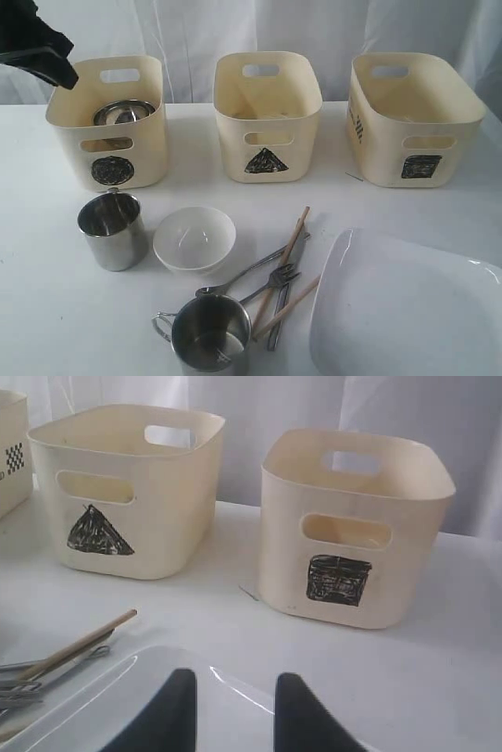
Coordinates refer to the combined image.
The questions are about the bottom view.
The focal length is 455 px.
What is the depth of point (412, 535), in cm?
36.0
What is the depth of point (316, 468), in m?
0.554
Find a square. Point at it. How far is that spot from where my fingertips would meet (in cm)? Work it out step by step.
Where the fingertips would meet: pixel (234, 703), depth ≈ 12.0 cm
Square: pixel (339, 581), depth ≈ 40.1 cm
Ahead = object depth - fingertip depth = 40.1 - 12.0 = 28.1 cm
Right of the fingertips ≈ 9.0 cm
Down from the fingertips ≈ -3.3 cm
Straight-line distance = √(ahead² + right² + down²) = √(28.1² + 9.0² + (-3.3)²) = 29.7 cm
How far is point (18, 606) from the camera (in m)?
0.441
